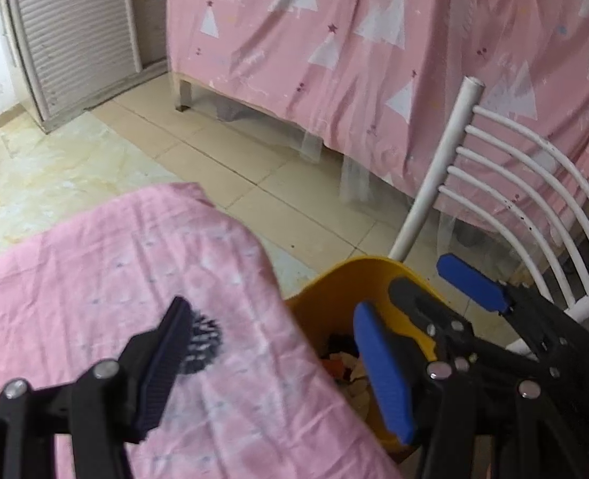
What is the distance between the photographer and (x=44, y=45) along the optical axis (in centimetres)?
116.9

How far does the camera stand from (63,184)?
128.4 centimetres

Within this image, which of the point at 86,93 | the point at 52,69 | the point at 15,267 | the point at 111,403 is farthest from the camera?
the point at 86,93

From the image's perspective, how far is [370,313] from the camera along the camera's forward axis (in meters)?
0.112

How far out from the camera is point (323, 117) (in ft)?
3.897

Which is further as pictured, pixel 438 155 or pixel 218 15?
pixel 218 15

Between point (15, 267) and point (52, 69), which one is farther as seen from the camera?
point (52, 69)

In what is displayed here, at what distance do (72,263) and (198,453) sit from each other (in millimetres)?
189

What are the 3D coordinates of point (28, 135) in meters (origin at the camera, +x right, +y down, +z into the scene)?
(-1.666, -0.646, 1.495)

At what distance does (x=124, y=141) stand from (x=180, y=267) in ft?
5.183

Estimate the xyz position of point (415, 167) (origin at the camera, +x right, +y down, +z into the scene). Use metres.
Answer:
(0.427, -0.250, 1.086)

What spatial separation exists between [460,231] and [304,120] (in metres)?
0.759

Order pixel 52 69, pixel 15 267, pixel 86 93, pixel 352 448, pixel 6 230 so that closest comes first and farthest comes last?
pixel 352 448 → pixel 15 267 → pixel 6 230 → pixel 52 69 → pixel 86 93

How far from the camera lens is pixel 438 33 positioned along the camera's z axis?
81.2 cm

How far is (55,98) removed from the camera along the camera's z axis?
1.441 m

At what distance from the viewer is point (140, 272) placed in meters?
0.246

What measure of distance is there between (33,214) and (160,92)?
113.3cm

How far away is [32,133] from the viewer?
1513 mm

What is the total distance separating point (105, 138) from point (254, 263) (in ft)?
5.549

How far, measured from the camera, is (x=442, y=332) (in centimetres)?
14.1

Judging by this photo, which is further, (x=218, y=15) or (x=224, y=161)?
(x=224, y=161)

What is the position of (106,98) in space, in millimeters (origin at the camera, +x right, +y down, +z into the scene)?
(-1209, -911, 1743)

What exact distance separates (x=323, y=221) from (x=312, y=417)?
1.136 meters
